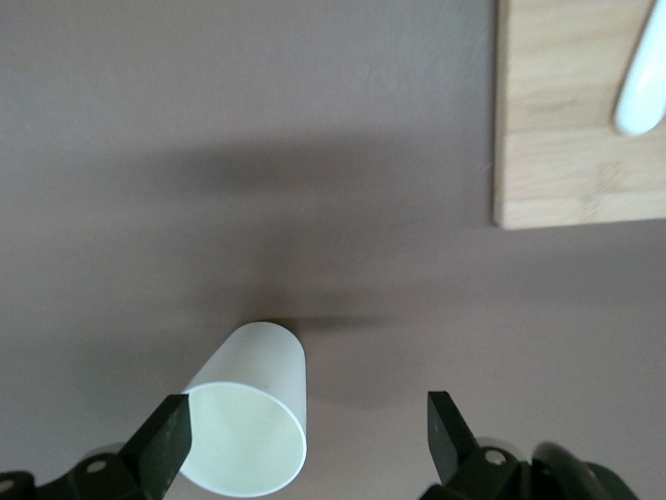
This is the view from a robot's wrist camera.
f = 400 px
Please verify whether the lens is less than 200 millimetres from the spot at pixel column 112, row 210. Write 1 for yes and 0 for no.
0
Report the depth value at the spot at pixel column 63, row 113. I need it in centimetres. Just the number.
23.3
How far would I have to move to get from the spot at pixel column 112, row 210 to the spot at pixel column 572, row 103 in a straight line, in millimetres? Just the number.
273
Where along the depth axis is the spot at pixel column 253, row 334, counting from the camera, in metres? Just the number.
0.252
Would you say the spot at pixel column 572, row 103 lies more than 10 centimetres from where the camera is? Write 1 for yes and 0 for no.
1
